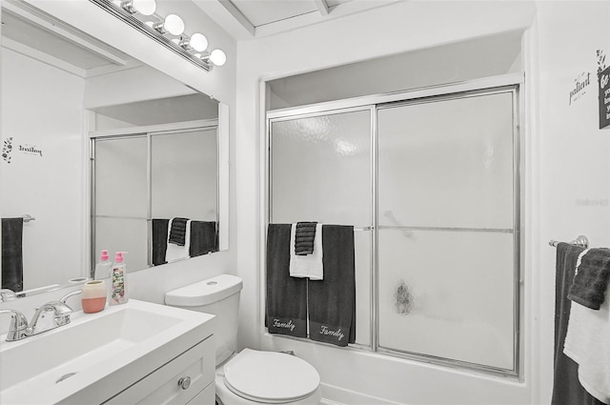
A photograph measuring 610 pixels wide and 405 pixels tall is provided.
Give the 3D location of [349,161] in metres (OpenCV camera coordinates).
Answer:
(0.27, -0.25, 1.88)

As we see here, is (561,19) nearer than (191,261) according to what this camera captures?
Yes

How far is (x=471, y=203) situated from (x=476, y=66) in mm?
1002

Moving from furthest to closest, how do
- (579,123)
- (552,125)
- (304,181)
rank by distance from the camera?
(304,181)
(552,125)
(579,123)

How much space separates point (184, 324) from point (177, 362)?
124mm

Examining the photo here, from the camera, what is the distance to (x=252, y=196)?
6.80 feet

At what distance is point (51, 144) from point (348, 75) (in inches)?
74.7

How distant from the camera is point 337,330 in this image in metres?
1.82

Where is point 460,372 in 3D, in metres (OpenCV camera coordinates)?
(0.82, 0.89, 1.60)

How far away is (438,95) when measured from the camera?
5.45 ft

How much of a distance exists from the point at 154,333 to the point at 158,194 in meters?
0.68

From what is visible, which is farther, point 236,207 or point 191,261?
point 236,207

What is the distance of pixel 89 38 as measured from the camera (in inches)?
48.6

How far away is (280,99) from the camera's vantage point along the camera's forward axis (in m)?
2.39

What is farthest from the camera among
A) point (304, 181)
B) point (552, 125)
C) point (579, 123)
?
point (304, 181)

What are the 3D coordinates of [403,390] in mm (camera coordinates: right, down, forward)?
(549, 1045, 1697)

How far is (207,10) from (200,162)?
35.1 inches

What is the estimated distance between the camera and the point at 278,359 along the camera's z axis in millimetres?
1592

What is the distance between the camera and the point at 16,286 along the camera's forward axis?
1.01 m

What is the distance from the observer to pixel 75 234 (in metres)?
1.19

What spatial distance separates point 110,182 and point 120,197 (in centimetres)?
8

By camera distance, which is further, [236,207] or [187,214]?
[236,207]

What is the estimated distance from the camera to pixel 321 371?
6.25ft
